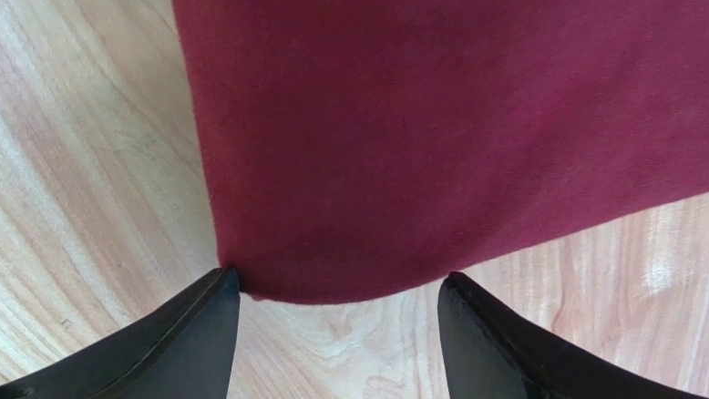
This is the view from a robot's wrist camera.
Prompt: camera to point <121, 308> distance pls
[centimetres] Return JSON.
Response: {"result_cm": 15.5}

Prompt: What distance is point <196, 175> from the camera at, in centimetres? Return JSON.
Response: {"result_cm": 14.2}

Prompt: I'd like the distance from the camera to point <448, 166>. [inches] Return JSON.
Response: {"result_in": 5.8}

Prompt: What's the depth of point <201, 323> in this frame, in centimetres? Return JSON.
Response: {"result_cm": 11.1}

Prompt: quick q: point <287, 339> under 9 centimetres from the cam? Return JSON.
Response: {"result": false}

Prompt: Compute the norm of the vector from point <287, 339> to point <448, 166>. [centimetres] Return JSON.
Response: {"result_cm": 7.7}

